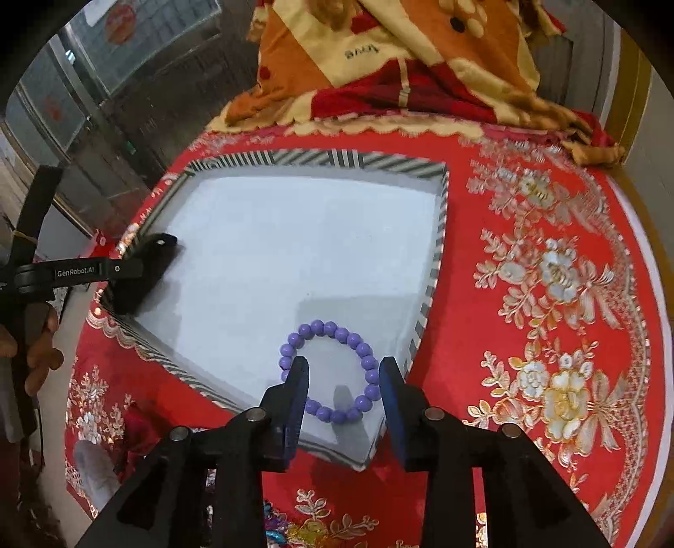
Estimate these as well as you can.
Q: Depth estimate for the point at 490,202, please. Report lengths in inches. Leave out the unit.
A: 8.2
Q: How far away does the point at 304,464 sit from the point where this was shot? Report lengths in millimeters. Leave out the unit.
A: 146
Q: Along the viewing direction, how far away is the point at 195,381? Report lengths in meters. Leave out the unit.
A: 0.158
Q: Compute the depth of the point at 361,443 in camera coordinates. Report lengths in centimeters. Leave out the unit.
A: 14.2
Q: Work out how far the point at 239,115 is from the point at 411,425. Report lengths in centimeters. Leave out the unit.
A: 53.2
